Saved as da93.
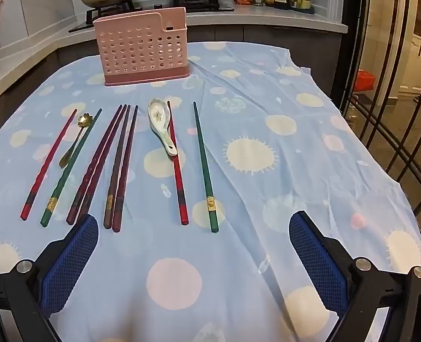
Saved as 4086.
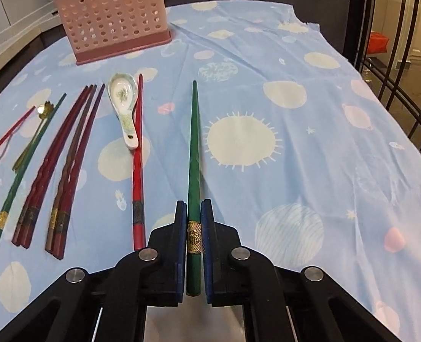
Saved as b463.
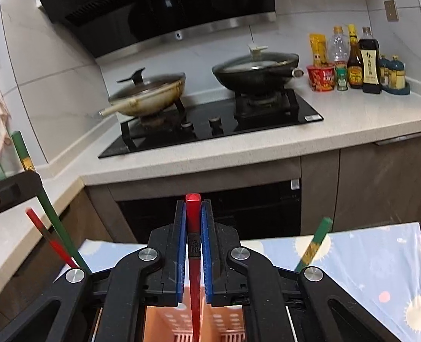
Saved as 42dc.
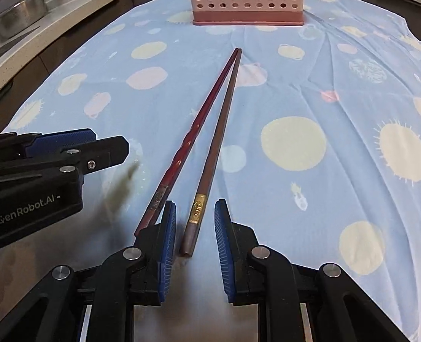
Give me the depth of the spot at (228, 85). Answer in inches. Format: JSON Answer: {"result_in": 8.7}
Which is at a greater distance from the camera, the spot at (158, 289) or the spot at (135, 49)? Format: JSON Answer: {"result": "spot at (135, 49)"}
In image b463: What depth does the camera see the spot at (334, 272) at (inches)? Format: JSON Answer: {"result_in": 12.1}
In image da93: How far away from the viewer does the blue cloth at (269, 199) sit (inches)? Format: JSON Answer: {"result_in": 9.7}
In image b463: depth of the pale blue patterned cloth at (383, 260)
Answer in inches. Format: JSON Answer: {"result_in": 11.2}
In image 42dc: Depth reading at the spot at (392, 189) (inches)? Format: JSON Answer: {"result_in": 5.3}
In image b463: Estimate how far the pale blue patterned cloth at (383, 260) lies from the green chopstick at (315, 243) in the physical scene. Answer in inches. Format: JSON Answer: {"result_in": 9.9}
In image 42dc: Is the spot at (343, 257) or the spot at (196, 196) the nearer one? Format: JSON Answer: {"result": "spot at (343, 257)"}
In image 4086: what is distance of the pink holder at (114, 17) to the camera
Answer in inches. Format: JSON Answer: {"result_in": 11.8}
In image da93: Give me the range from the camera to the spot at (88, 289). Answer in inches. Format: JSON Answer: {"result_in": 6.7}
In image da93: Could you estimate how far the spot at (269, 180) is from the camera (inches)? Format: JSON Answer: {"result_in": 10.5}
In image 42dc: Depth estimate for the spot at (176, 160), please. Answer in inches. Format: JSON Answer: {"result_in": 6.7}
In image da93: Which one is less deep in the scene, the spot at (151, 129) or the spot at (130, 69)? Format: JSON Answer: {"result": "spot at (151, 129)"}
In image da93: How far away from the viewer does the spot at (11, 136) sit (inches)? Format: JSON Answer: {"result_in": 12.9}
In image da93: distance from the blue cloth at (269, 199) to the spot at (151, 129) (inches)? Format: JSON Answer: {"result_in": 7.6}
